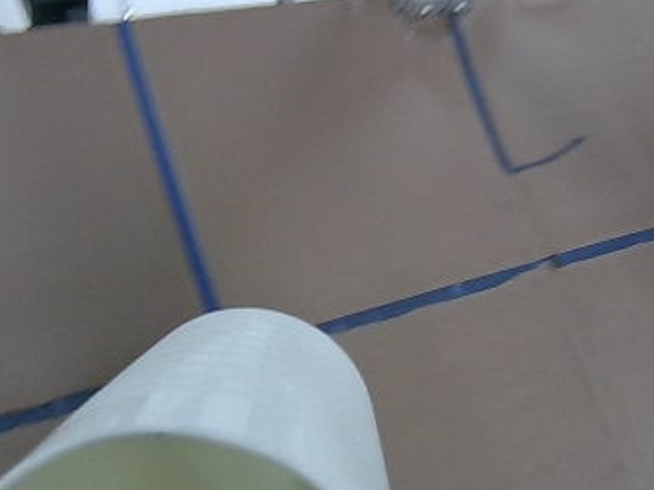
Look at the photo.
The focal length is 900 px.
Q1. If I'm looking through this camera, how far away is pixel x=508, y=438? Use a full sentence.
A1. Pixel x=508, y=438 appears at a camera distance of 573 mm.

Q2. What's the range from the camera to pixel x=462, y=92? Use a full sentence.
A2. Pixel x=462, y=92 is at a depth of 678 mm.

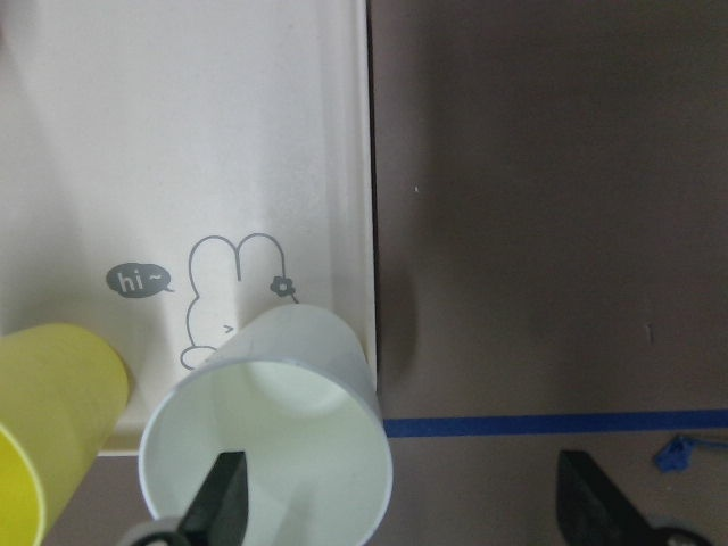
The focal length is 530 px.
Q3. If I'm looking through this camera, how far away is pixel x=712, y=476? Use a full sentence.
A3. Pixel x=712, y=476 appears at a camera distance of 254 mm.

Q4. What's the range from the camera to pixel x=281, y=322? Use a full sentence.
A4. Pixel x=281, y=322 is at a depth of 201 mm.

